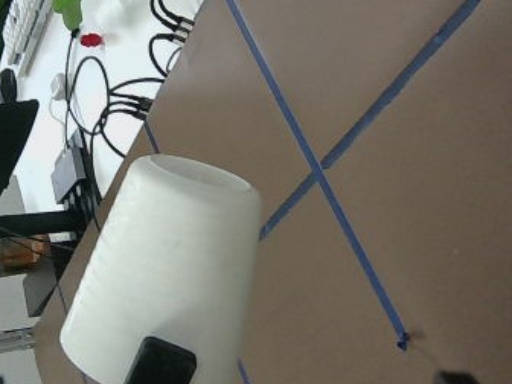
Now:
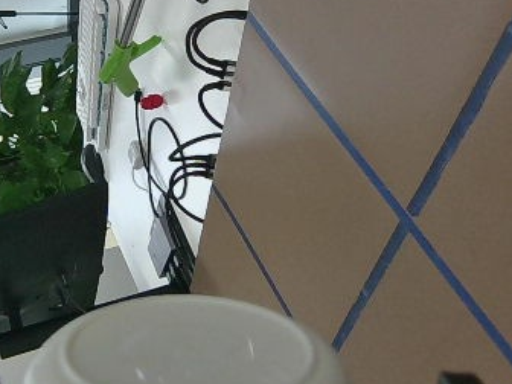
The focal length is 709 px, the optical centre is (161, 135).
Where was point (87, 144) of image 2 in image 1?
[6, 67]
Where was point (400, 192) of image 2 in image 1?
[317, 149]
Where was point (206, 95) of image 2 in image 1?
[156, 43]
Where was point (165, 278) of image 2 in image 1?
[62, 204]
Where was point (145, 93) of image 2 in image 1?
[84, 31]
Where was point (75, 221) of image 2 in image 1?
[0, 132]
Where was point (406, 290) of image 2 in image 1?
[302, 227]
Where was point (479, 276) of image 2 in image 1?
[364, 220]
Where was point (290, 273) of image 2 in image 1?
hidden
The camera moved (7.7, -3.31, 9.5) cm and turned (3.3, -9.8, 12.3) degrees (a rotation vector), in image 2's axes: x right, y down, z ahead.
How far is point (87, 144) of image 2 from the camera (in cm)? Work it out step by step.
Same point in image 1: (6, 67)
Lens distortion: small
Without the rotation = (6, 67) rotated by (-3.3, 9.8, -12.3) degrees = (123, 130)
Disparity in x = 123 - 87 = 36 px
Pixels from centre = 123 - 161 = -38 px
Depth = (focal length × move right - pixels from centre × move ahead) / disparity = (709 × 7.7 - (-38) × 9.5) / 36 = (5459.3 - (-361)) / 36 = 5820.3 / 36 = 161.7 cm
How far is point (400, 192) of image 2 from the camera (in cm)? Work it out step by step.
Same point in image 1: (317, 149)
Lens distortion: small
Without the rotation = (317, 149) rotated by (-3.3, 9.8, -12.3) degrees = (454, 143)
Disparity in x = 454 - 400 = 54 px
Pixels from centre = 454 - 161 = 293 px
Depth = (focal length × move right - pixels from centre × move ahead) / disparity = (709 × 7.7 - 293 × 9.5) / 54 = (5459.3 - 2783.5) / 54 = 2675.8 / 54 = 49.6 cm
